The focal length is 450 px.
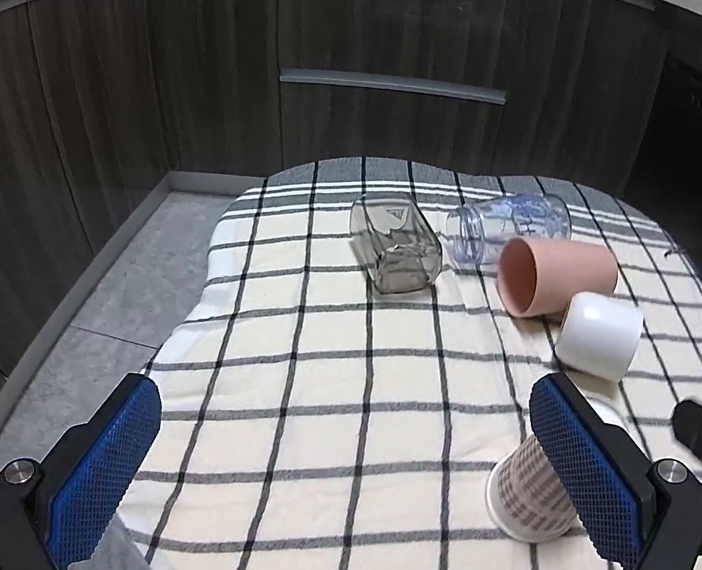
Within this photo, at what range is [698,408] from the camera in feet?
0.41

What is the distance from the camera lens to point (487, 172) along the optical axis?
1.17m

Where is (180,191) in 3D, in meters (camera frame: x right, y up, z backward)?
(-0.565, 0.306, -1.392)

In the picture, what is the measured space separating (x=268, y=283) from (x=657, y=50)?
3.653 feet

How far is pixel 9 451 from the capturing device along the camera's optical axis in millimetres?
696

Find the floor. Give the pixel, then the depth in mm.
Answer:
(115, 280), 1089 mm

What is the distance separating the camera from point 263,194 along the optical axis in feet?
1.75

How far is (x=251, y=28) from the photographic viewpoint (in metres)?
0.99

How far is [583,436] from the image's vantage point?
0.267 ft

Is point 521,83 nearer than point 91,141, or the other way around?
point 91,141

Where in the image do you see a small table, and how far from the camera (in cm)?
[351,484], 28.2 cm

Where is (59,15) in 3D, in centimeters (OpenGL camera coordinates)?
(-61.6, 55.3, -66.7)

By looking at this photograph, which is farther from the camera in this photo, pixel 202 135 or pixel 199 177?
pixel 199 177

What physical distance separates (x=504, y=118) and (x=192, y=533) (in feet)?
3.68

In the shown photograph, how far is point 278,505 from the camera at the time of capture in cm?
26.7

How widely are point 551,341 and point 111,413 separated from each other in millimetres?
377

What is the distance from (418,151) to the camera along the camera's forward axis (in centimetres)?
116.7

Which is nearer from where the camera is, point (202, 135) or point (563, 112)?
point (563, 112)

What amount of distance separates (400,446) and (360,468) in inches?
1.31
